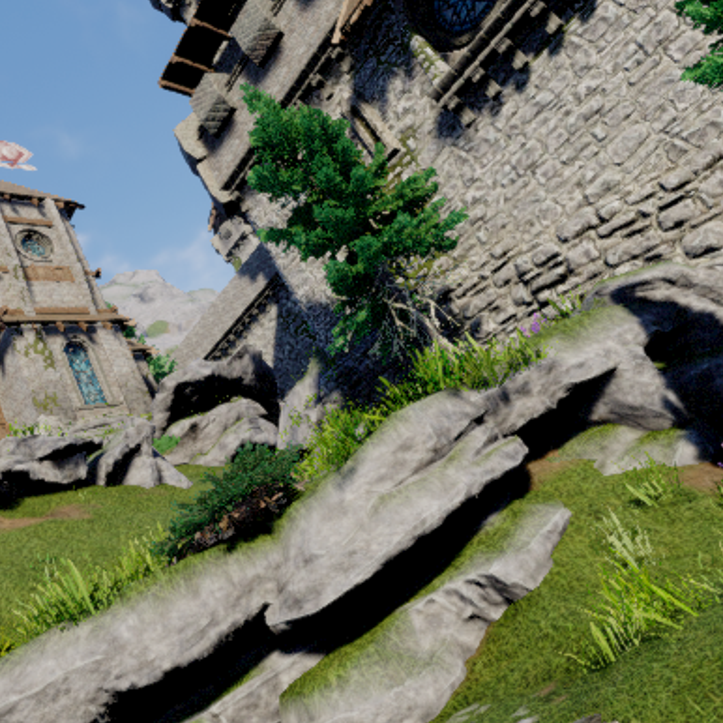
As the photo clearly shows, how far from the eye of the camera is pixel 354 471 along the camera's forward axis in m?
7.47

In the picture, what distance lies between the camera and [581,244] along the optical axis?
1423 cm

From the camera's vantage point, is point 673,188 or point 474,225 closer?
point 673,188

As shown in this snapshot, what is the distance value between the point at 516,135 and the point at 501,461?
1071cm

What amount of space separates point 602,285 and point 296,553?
22.6ft

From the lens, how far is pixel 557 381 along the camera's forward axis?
8.62 m

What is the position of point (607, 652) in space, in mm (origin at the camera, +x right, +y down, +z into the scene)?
(1728, 2079, 4538)

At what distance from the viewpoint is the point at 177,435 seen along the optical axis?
24.4 metres

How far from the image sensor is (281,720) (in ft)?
21.6

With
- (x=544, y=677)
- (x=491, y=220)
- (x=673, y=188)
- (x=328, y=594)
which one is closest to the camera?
(x=544, y=677)

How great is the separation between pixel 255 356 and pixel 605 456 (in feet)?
72.2

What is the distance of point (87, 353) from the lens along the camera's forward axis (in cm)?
2971

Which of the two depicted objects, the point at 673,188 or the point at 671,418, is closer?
the point at 671,418

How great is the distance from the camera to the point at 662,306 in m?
9.64

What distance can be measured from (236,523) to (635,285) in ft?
23.7

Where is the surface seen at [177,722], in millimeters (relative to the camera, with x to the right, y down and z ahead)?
(-2119, 4096, 6669)

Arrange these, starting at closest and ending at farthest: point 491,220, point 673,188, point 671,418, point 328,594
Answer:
point 328,594, point 671,418, point 673,188, point 491,220

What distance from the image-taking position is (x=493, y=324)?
15.5 m

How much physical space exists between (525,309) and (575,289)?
1269 millimetres

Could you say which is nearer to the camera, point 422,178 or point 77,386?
point 422,178

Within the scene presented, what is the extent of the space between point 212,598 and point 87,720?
68.2 inches

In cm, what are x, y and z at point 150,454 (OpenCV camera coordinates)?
(-693, 302, 1896)

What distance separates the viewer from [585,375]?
8.65m
